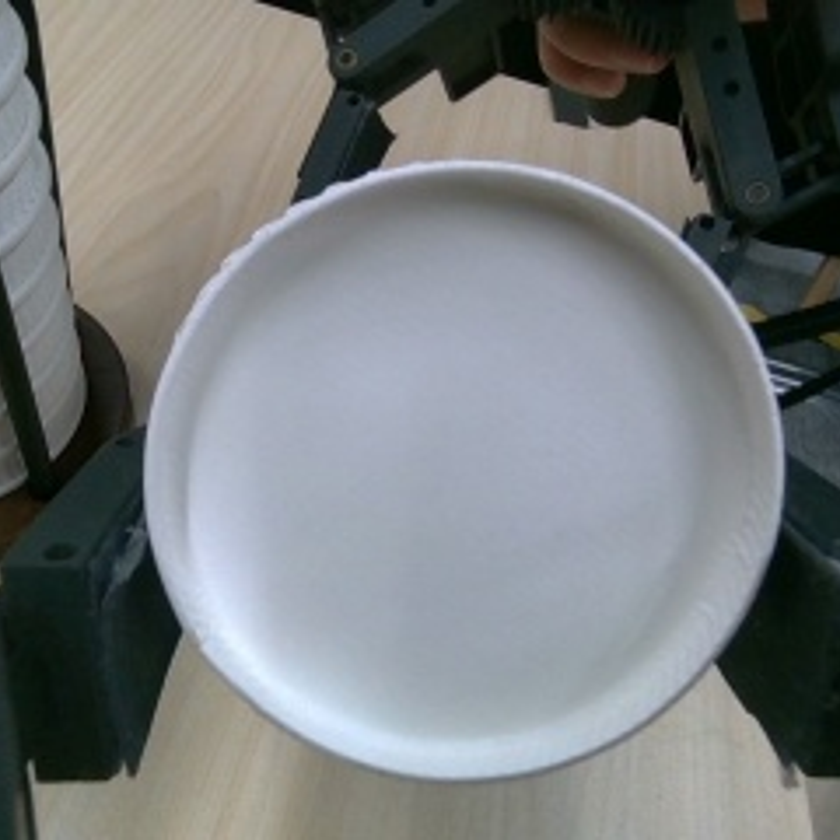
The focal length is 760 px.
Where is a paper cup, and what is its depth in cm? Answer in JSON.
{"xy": [463, 439], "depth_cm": 7.4}
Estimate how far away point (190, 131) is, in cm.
35.5
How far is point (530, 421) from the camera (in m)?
0.074
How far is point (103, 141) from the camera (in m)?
0.338
